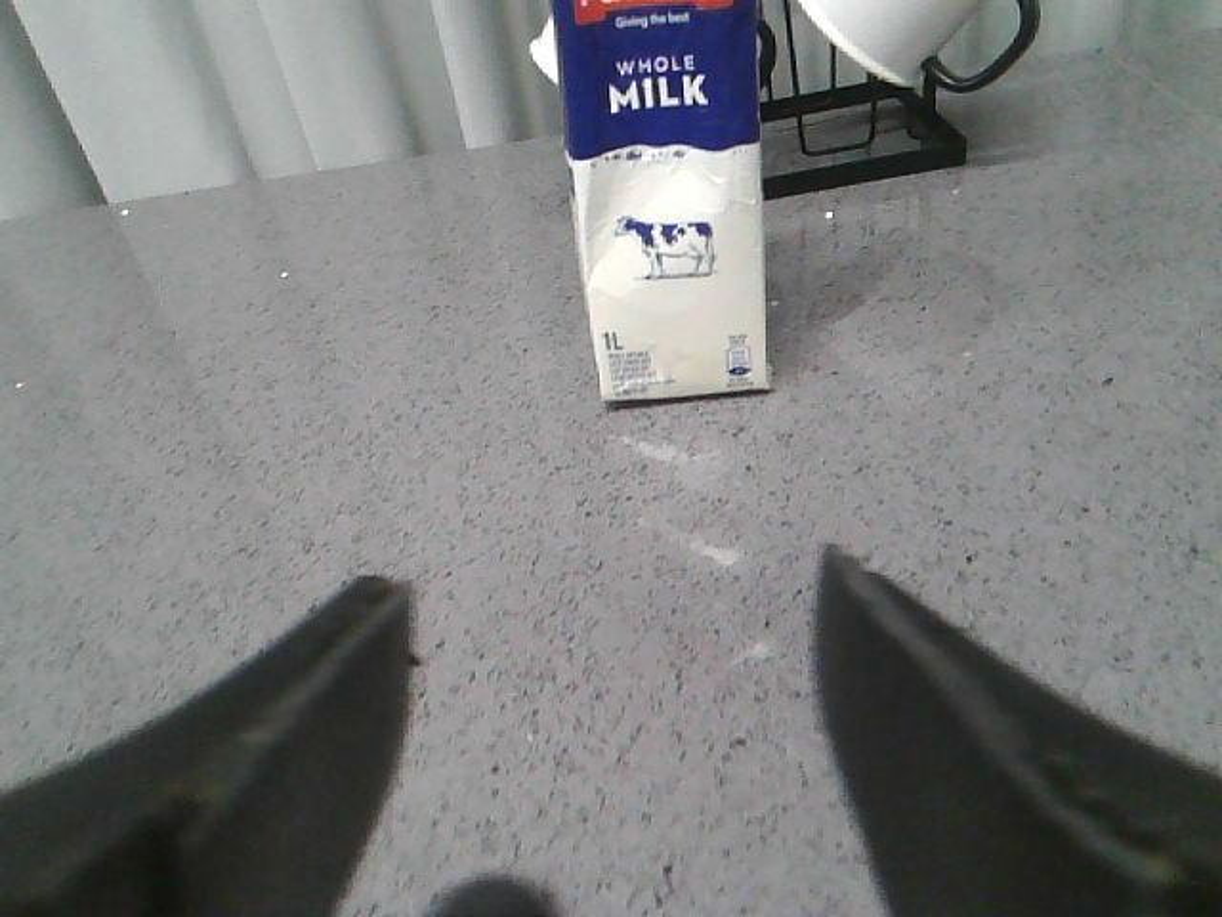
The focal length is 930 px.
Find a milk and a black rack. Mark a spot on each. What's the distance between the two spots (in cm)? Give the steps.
Milk: pixel (659, 75), depth ≈ 33.1 cm
Black rack: pixel (923, 144), depth ≈ 57.5 cm
Gap across the image ≈ 17.9 cm
Depth gap = 57.5 - 33.1 = 24.4 cm
Straight-line distance = sqrt(gap across the image^2 + depth gap^2) = sqrt(17.9^2 + 24.4^2) = 30.3 cm
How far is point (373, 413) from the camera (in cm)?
44.6
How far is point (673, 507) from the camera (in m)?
0.358
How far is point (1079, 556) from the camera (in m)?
0.308
